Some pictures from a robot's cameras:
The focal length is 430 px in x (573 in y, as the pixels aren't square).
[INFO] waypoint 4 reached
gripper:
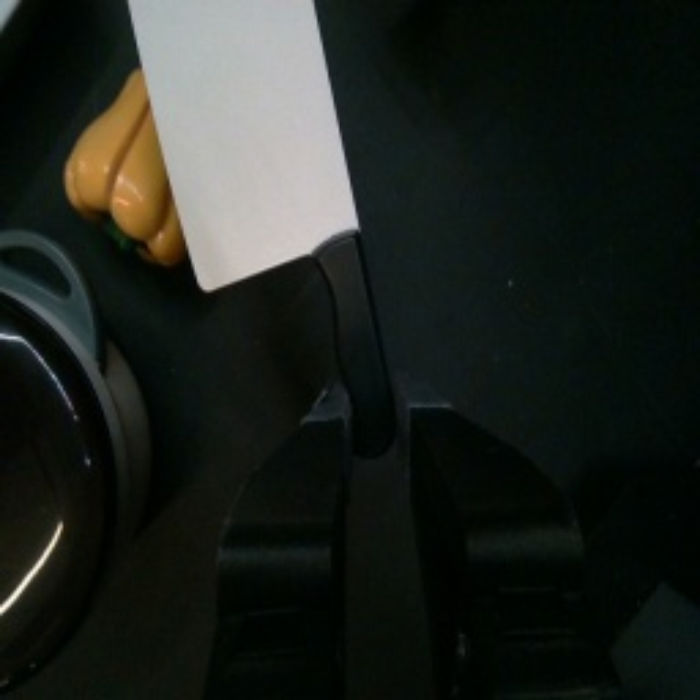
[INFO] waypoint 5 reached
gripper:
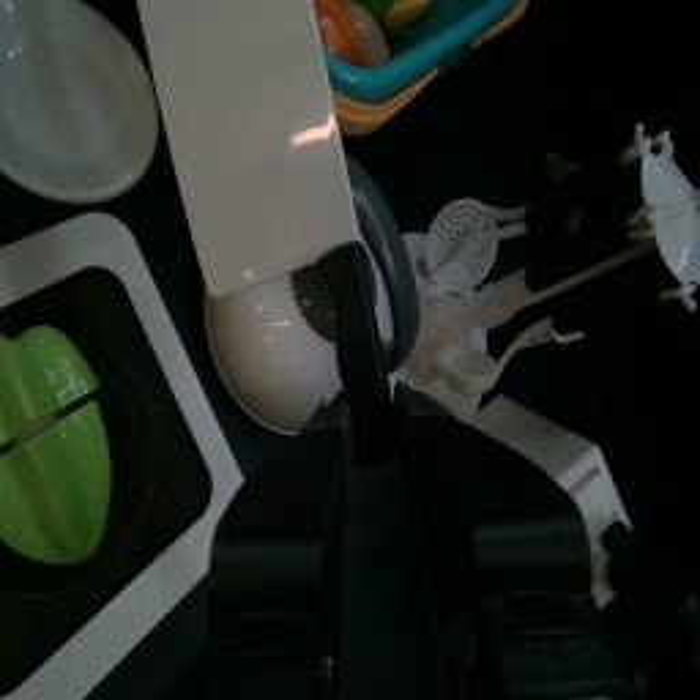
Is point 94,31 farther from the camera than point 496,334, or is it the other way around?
point 496,334
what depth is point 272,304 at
around 246 mm
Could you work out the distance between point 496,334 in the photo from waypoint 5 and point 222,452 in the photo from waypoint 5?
around 315 mm
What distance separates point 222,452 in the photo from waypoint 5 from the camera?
around 245 mm
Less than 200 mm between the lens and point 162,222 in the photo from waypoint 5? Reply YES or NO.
NO
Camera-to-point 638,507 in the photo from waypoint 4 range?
around 236 mm
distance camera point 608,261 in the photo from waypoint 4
around 227 mm
